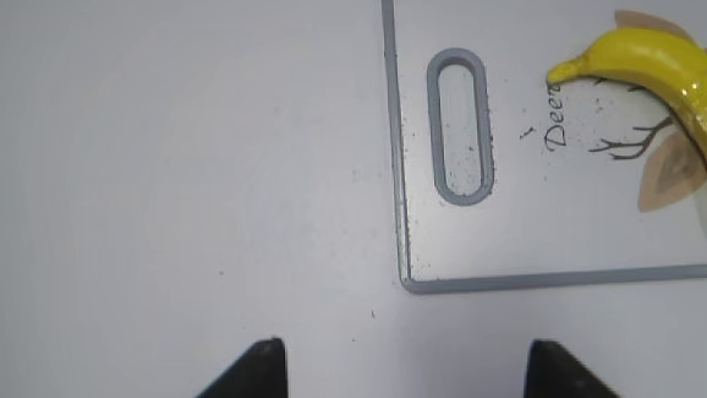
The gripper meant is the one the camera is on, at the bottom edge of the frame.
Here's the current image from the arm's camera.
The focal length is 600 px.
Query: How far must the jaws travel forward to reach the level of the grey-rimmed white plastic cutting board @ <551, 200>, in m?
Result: 0.288 metres
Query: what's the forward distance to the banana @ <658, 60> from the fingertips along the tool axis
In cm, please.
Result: 29.0 centimetres
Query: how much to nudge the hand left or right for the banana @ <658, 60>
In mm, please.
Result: 161 millimetres right
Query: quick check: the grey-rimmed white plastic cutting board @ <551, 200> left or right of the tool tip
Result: Right
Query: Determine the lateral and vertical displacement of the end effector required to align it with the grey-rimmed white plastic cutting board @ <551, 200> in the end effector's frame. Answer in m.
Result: 0.102 metres right, 0.054 metres down
